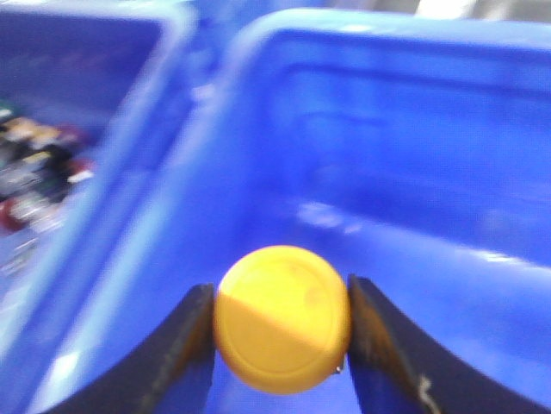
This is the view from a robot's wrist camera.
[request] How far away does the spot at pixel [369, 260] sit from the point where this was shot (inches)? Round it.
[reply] Depth: 13 inches.
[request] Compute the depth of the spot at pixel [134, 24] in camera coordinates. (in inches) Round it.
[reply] Looks like 12 inches.
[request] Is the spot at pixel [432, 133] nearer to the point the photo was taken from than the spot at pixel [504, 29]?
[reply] Nope
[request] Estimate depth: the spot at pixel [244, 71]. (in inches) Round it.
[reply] Looks like 10 inches.
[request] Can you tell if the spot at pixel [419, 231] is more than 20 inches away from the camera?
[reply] Nope
